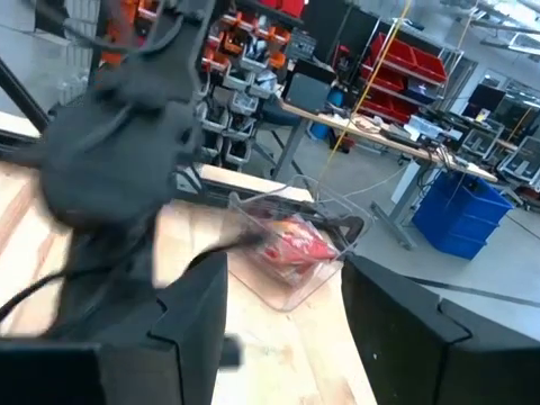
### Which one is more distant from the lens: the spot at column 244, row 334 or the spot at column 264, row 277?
That would be the spot at column 264, row 277.

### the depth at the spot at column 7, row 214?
Approximately 464mm.

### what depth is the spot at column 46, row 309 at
The depth is 374mm.

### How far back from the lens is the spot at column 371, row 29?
The spot at column 371, row 29 sits about 4484mm away.

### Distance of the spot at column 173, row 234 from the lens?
578mm.

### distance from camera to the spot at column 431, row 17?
It's 5021mm away.

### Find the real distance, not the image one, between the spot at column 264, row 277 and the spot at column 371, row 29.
Somewhere around 4693mm.

